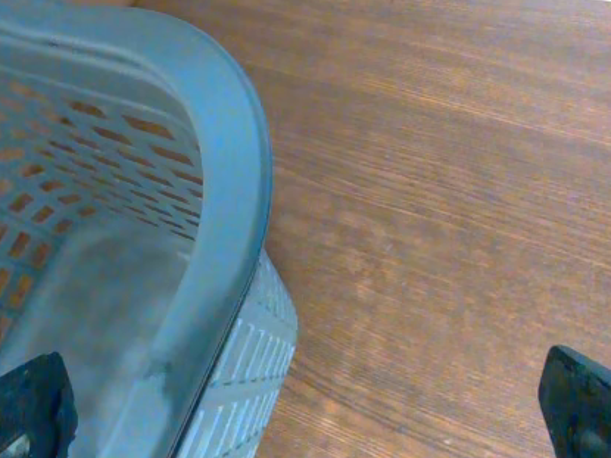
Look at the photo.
Looking down the gripper's axis, the fingertips are behind the grey perforated plastic basket seen at <44, 115> by 6.6 inches.
Taken left-right from the claw, the grey perforated plastic basket seen at <44, 115> is located 5.3 inches left.
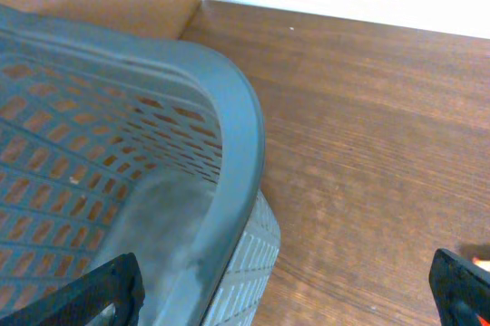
Looking down the gripper's axis, the fingertips are behind the grey perforated plastic basket seen at <152, 189> by 11.7 inches.
Taken left-right from the claw, the grey perforated plastic basket seen at <152, 189> is located 7.8 inches left.
